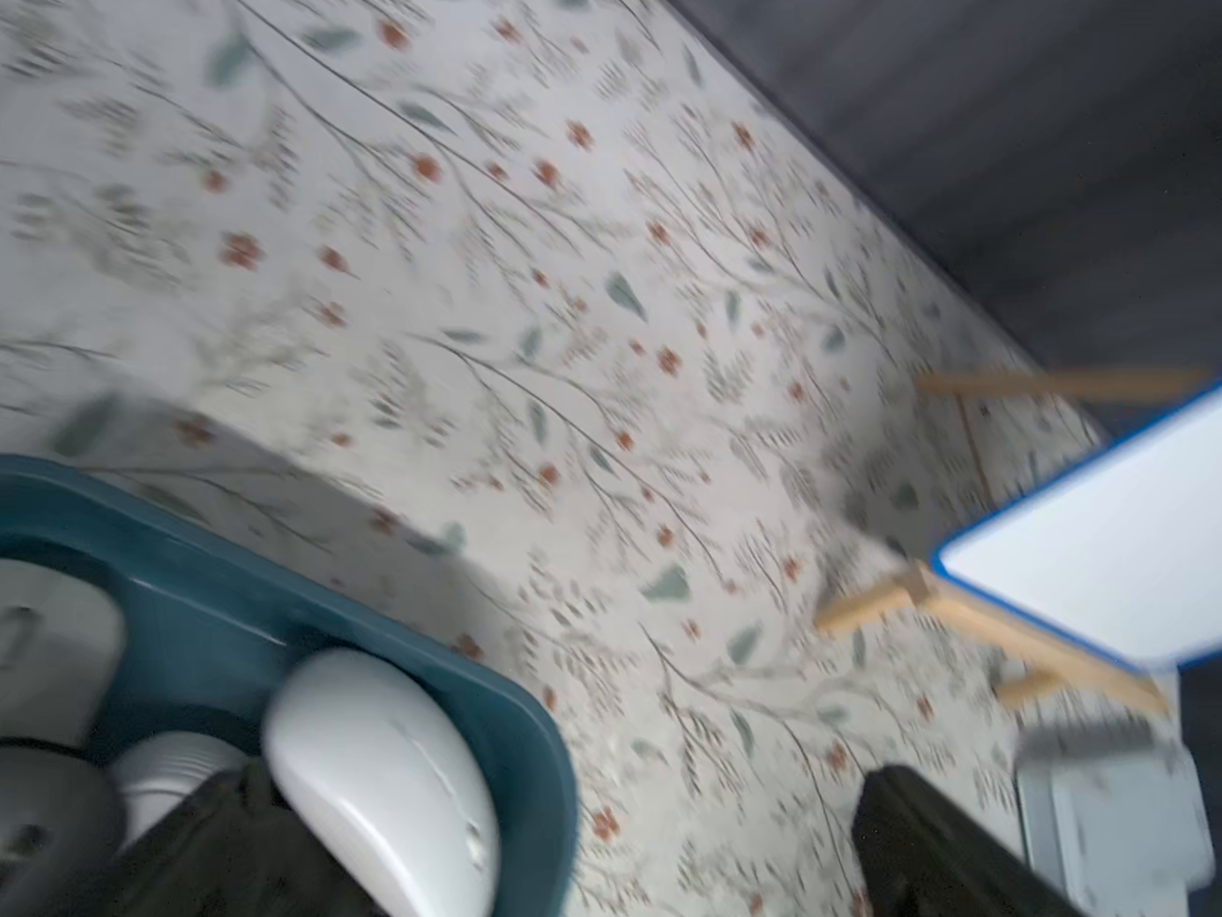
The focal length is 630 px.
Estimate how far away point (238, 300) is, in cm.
27.6
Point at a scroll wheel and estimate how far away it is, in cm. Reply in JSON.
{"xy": [16, 624], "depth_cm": 19.7}
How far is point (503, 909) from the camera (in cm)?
23.6
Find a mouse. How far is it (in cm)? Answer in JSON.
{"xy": [377, 776], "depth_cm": 20.9}
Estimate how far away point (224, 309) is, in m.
0.273
